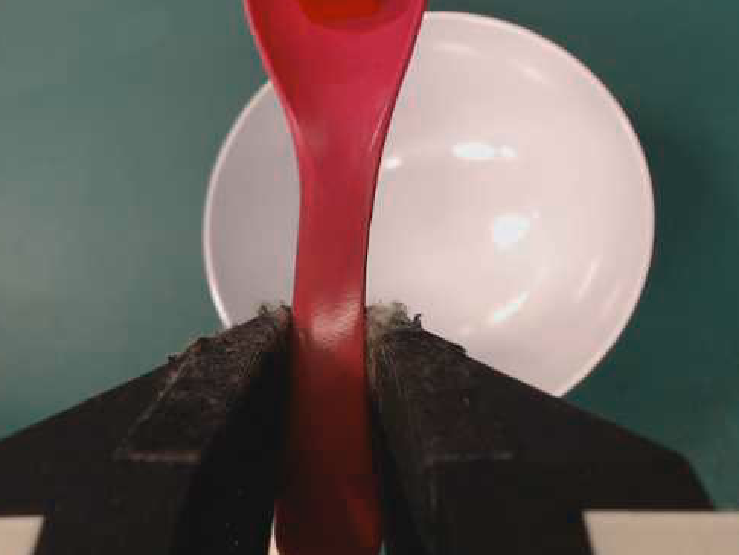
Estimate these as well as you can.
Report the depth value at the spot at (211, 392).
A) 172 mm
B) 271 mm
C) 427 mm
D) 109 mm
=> D
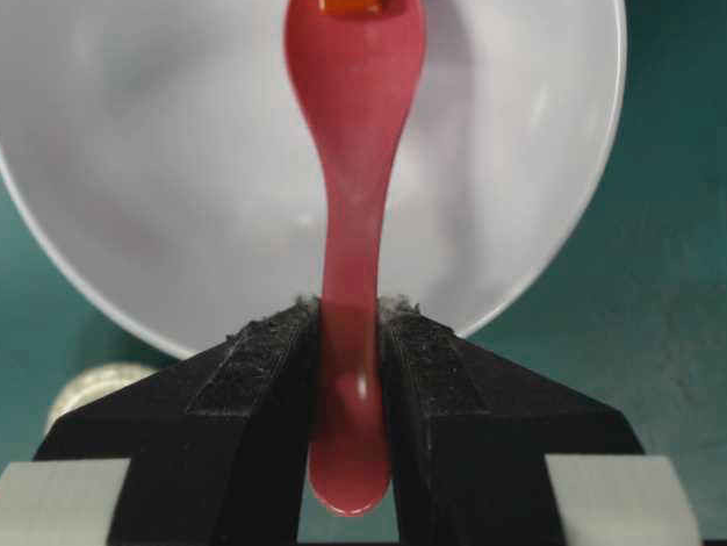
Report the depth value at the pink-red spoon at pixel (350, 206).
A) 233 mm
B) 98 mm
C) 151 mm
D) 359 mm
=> C
